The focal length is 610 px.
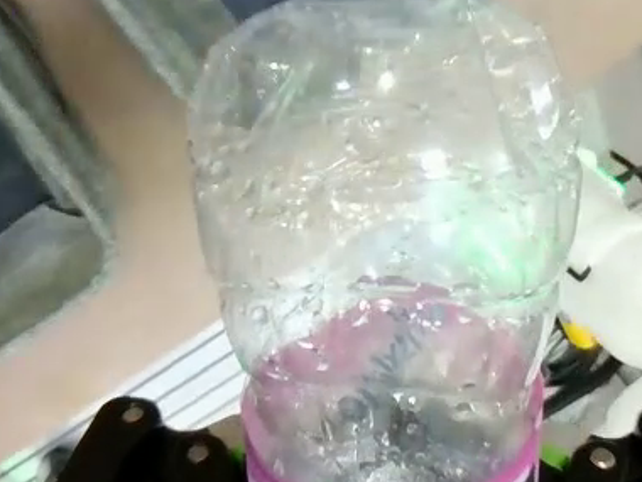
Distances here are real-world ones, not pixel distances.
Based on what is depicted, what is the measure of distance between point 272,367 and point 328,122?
0.039m

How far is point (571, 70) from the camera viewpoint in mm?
424

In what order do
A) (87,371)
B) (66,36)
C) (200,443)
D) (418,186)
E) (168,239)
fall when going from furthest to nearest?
(87,371) > (168,239) > (66,36) > (200,443) > (418,186)

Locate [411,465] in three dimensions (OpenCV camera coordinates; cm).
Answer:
(1.3, 3.4, 8.8)

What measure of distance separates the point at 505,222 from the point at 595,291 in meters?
0.446

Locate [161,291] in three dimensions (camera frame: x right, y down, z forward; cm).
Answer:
(-11.1, 3.6, 41.8)

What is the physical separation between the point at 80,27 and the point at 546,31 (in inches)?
12.26

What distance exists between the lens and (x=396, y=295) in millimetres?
89

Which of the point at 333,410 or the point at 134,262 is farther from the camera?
the point at 134,262

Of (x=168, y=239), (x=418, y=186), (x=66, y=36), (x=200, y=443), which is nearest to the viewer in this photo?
(x=418, y=186)

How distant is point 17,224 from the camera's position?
355mm

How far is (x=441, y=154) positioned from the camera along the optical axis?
0.085 m

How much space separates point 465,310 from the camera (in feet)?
0.293

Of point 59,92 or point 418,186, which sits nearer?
point 418,186

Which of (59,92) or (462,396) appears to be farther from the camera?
(59,92)

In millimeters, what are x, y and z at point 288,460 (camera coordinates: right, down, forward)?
(-5, 34, 92)

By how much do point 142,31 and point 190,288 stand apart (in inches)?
8.51

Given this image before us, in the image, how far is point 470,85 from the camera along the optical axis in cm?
8.8

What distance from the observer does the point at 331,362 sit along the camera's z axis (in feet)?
0.299

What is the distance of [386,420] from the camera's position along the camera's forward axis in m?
0.089

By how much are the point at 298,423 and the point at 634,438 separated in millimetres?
68

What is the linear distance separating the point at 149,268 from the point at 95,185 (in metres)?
0.110

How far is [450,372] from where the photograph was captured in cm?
8.9
